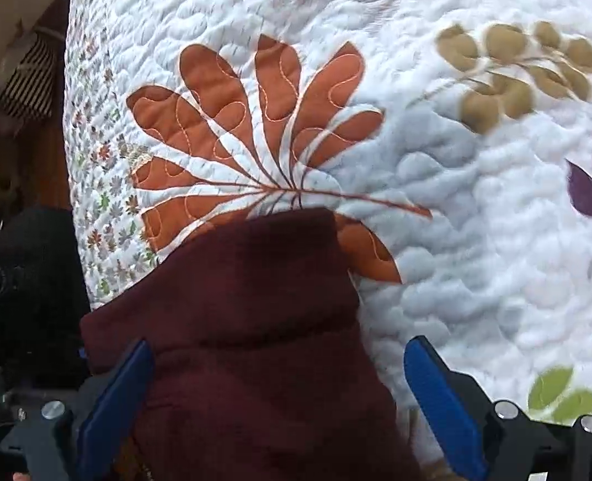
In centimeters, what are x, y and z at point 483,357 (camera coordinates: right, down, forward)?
(8.4, 5.1, 12.6)

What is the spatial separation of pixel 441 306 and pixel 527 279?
0.041 m

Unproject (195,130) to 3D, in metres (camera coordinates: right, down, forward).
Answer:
(-0.051, -0.056, 0.159)

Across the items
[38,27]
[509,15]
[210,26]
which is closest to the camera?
[509,15]

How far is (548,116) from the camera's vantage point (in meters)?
0.106

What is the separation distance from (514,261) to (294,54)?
0.135 m

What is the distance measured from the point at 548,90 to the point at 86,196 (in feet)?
0.912

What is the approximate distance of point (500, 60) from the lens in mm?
110

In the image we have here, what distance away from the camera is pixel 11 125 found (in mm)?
938

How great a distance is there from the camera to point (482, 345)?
12.6cm

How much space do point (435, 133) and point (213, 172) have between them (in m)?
0.102

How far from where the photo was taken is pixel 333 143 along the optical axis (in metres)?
0.138

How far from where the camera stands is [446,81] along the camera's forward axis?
0.120 meters

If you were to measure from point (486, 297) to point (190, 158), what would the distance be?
153 mm

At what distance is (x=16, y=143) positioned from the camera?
40.34 inches

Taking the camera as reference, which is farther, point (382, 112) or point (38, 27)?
point (38, 27)

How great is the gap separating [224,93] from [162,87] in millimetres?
41

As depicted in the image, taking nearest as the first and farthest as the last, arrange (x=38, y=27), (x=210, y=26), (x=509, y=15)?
(x=509, y=15) < (x=210, y=26) < (x=38, y=27)

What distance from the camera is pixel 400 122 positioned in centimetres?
12.8

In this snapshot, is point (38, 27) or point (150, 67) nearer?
point (150, 67)

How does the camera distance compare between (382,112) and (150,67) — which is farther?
(150,67)

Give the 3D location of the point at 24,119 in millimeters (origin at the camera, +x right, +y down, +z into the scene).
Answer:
(-1061, -491, 936)

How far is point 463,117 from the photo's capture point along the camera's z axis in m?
0.119
